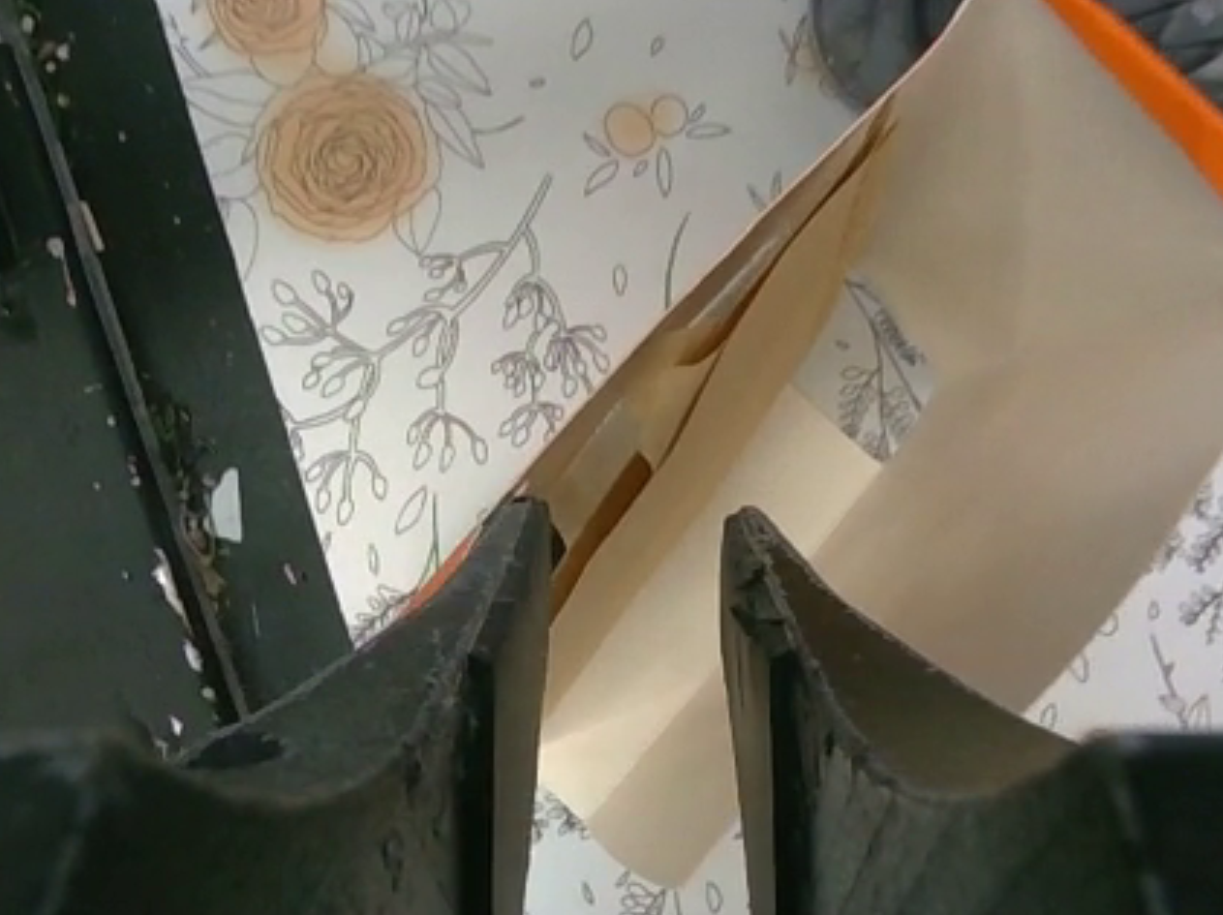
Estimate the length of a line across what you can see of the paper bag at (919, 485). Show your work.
Actual size: about 6.5 cm
Endpoints: (704, 280), (1082, 641)
Size in the image = sqrt((1082 - 704)^2 + (641 - 280)^2) = 523 px
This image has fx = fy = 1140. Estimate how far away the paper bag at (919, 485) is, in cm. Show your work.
Depth = focal length * actual size / size in the image = 1140 * 6.5 / 523 = 14.2 cm
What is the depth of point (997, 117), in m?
0.141
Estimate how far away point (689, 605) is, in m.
0.247
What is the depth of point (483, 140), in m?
0.261
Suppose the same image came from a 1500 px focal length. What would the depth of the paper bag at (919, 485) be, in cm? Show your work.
Depth = focal length * actual size / size in the image = 1500 * 6.5 / 523 = 18.6 cm
